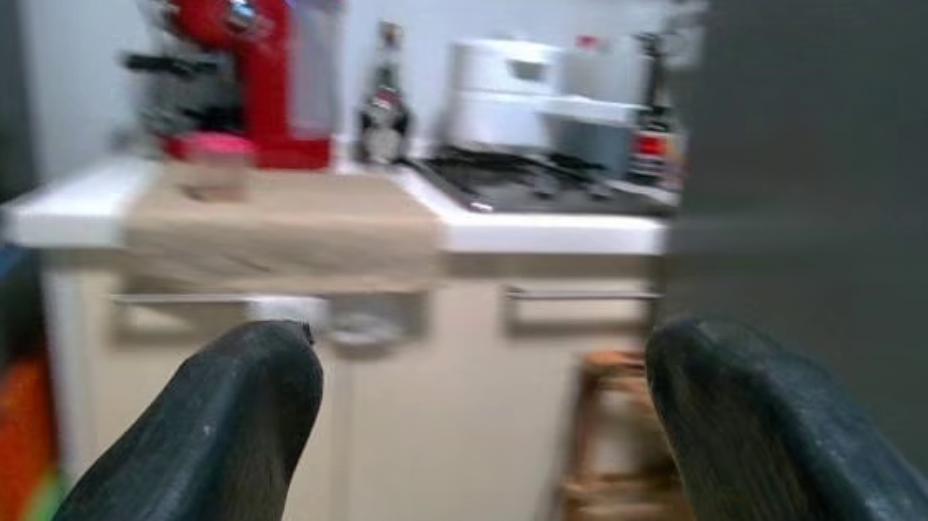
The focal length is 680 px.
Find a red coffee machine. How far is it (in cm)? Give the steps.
Position in the image: (242, 65)
Endpoints: (155, 53), (336, 76)
Apparent size = √((336 − 155)² + (76 − 53)²) = 182 px
Actual size ≈ 27.4 cm
Distance from the camera = focal length × actual size ÷ apparent size = 680 × 27.4 ÷ 182 = 102.4 cm
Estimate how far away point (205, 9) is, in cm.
90.5
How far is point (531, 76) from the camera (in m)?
1.002
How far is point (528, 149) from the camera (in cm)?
103.5
